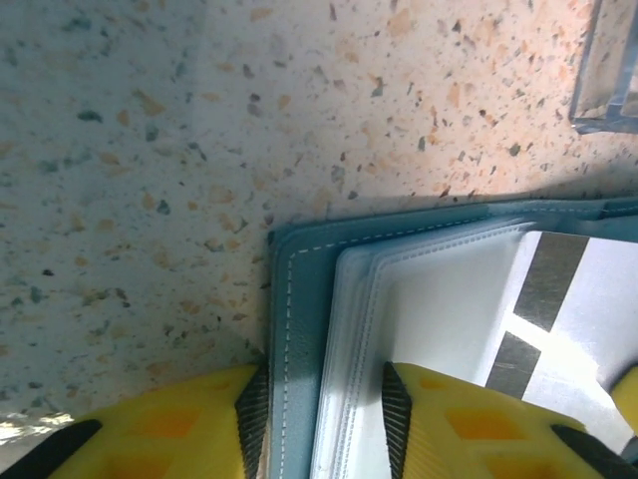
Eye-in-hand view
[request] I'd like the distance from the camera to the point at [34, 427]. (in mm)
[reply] 71 mm
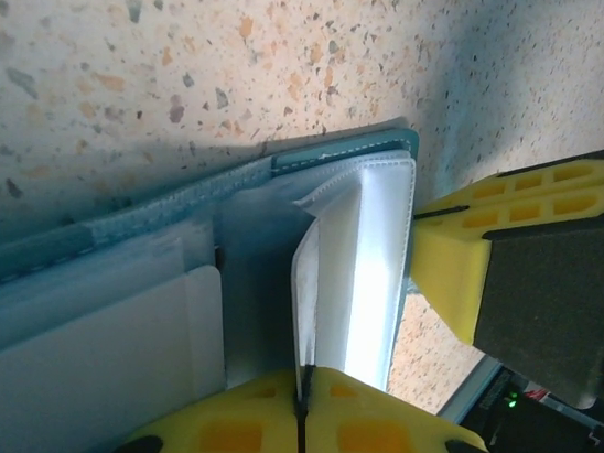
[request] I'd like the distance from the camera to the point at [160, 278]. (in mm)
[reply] 70 mm
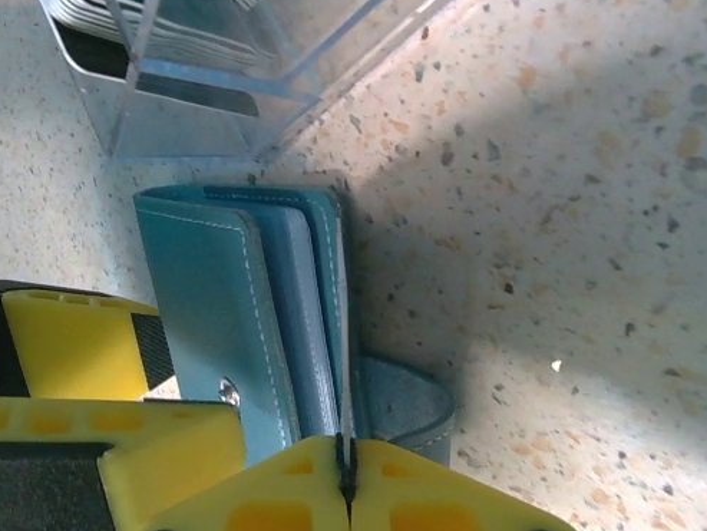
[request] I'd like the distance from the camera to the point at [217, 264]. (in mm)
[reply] 134 mm
